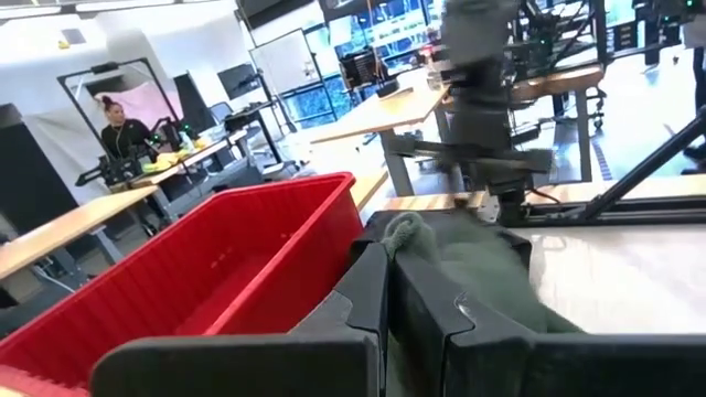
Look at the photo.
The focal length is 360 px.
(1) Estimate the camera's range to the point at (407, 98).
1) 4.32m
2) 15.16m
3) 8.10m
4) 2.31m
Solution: 4)
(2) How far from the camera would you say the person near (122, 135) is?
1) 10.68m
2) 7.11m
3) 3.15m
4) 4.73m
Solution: 3)
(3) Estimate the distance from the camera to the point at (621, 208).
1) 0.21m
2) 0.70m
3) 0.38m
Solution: 2)
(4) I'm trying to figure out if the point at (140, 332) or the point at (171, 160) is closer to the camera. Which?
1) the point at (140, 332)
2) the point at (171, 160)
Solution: 1)
